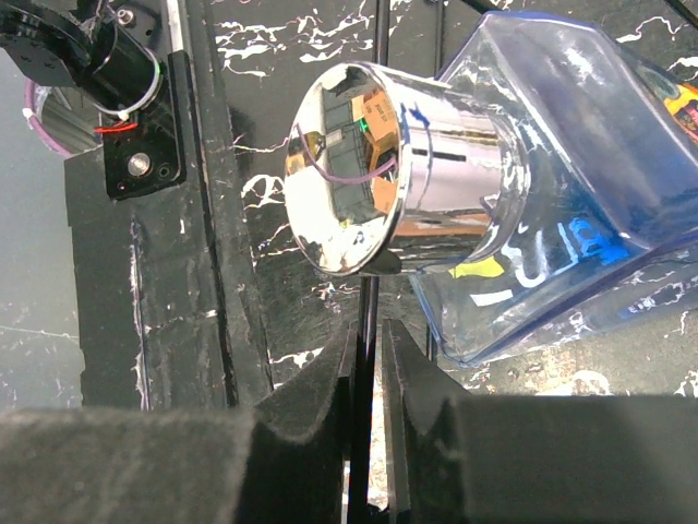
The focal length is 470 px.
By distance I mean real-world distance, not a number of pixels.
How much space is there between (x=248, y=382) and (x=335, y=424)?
30.2cm

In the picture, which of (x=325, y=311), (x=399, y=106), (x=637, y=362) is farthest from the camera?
(x=325, y=311)

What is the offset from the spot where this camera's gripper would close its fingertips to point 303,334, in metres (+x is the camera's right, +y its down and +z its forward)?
(-0.039, 0.031, 0.191)

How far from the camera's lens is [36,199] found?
1.415 ft

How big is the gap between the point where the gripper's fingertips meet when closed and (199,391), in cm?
24.8

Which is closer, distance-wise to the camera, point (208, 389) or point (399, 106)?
point (399, 106)

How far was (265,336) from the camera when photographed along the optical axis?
35.2cm

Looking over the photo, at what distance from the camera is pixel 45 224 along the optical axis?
1.386 feet

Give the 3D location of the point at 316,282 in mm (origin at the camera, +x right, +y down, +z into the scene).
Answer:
(-23, 15, 346)

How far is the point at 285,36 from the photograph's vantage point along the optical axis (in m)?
0.40

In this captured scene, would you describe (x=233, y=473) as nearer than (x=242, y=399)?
Yes

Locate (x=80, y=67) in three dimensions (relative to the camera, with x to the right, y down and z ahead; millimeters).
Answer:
(-189, -137, 343)

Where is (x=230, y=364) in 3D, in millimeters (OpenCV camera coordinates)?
(-88, 76, 358)

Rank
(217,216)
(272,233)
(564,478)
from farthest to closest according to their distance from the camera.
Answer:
(217,216), (272,233), (564,478)

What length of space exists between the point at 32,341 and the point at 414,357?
404 millimetres

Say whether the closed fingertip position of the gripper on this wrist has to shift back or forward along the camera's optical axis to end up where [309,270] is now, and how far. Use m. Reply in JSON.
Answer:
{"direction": "forward", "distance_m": 0.201}

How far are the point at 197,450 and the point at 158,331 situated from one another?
1.208ft

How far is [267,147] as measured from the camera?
38.2cm

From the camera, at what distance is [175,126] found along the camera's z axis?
406 mm

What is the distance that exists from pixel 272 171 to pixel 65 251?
191 millimetres

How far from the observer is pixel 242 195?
37.9 cm

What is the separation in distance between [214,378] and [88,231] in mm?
171

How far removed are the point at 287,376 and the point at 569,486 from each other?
319 millimetres

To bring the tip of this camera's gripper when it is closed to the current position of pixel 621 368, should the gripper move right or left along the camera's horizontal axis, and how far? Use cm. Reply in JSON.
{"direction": "right", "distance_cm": 16.1}

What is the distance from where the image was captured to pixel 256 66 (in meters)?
0.40

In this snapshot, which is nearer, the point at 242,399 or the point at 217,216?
the point at 242,399

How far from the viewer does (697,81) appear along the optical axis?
0.999 feet
